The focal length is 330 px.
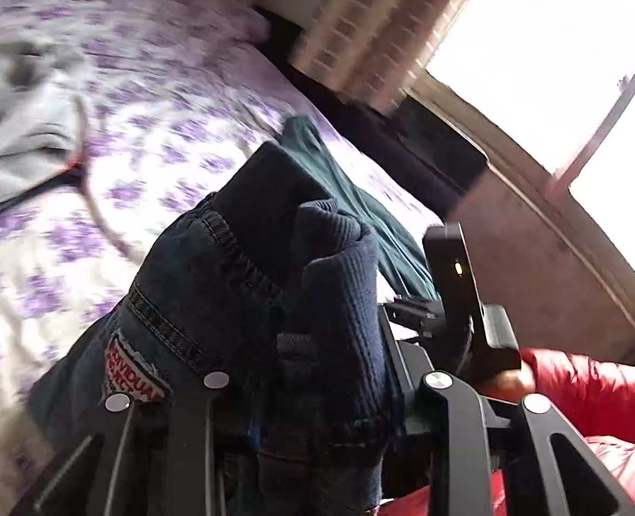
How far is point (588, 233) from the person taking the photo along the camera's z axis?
756 mm

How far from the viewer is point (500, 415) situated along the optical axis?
0.07 m

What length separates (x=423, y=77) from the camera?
825mm

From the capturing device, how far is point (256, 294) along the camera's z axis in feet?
0.35

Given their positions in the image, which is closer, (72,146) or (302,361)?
(302,361)

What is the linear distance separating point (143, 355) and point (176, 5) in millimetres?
875

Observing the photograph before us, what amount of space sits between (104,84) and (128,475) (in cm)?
64.3

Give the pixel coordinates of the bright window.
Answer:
[598, 46]

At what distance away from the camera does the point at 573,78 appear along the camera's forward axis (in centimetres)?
63.7

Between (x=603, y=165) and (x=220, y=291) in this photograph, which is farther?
(x=603, y=165)

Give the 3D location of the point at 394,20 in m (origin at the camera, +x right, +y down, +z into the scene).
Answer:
(0.189, -0.583, 0.643)

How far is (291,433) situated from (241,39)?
90.2 cm

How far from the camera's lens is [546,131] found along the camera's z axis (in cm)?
74.9

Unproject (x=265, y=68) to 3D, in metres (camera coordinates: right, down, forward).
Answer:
(-0.135, -0.481, 0.734)

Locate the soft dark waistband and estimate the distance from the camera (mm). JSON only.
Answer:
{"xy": [329, 315], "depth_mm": 83}

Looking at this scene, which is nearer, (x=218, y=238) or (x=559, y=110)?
(x=218, y=238)

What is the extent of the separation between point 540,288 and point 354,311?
1.02m

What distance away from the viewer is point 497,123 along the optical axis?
0.81 m

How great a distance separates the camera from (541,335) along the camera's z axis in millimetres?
883
